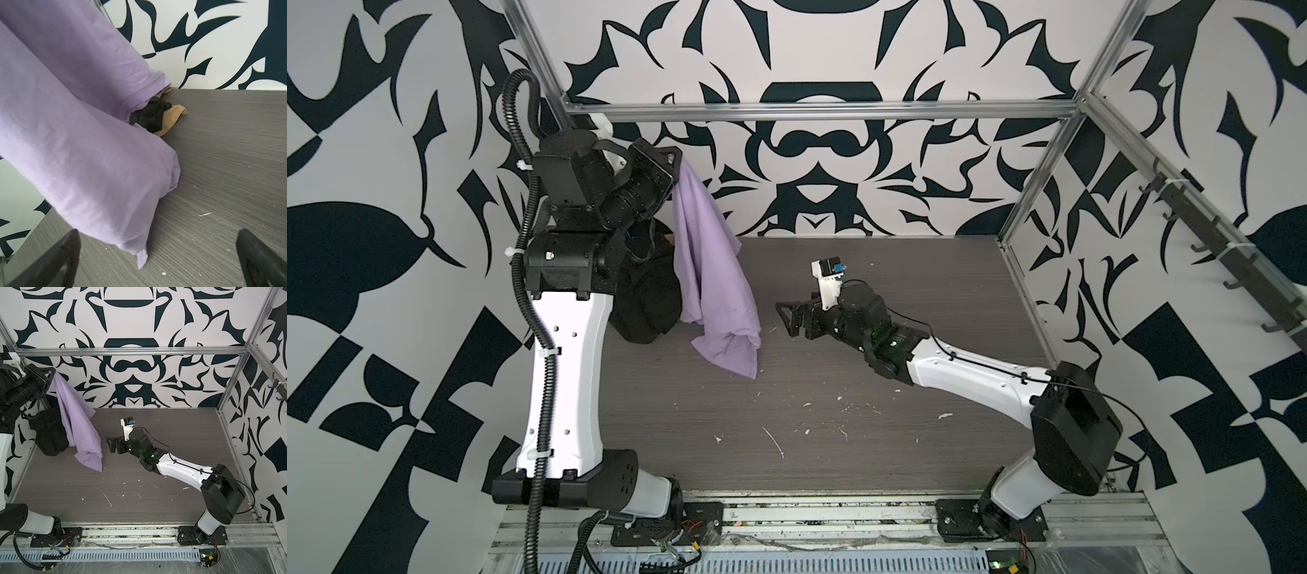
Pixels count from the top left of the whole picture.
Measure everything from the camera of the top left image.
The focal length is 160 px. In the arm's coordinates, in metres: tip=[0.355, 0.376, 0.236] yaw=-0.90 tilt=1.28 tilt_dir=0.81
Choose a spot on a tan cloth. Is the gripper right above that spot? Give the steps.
Tan cloth: at (172, 117)
Where the gripper would land: (223, 281)
Error right in the picture ≈ -0.039 m
Error up in the picture ≈ 0.340 m
Picture right, in the arm's axes = (cos(yaw), sin(yaw)) = (cos(-0.90), sin(-0.90)) = (0.622, -0.783)
Picture up, in the arm's axes = (-sin(yaw), cos(yaw)) = (0.783, 0.622)
Move = error right * picture right + error up * picture up = -0.039 * (0.622, -0.783) + 0.340 * (0.783, 0.622) = (0.242, 0.242) m
Target = tip + move = (0.355, 0.376) + (0.242, 0.242) = (0.597, 0.618) m
Distance to move = sqrt(0.242^2 + 0.242^2) = 0.342 m
Lined up (within 0.02 m)? 0.342 >= 0.02, so no
